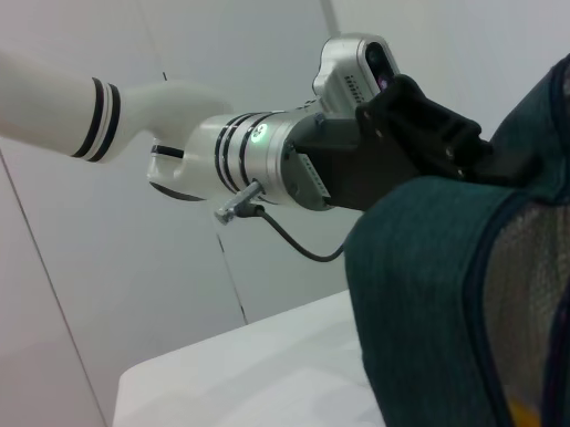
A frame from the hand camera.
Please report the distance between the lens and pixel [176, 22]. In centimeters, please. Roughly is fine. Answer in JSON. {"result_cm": 135}
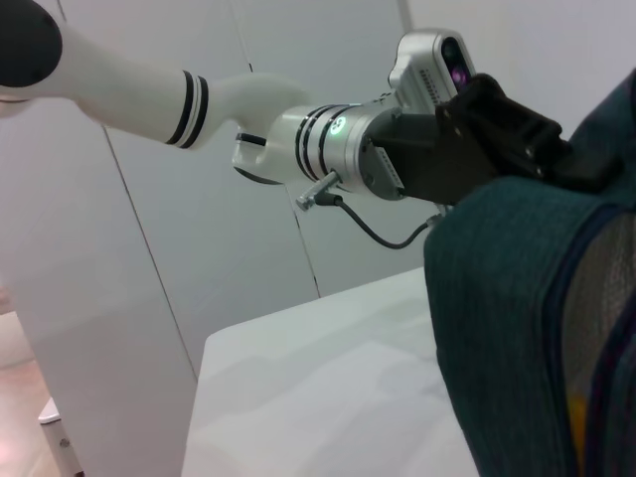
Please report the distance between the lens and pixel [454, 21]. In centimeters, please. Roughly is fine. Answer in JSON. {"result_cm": 109}
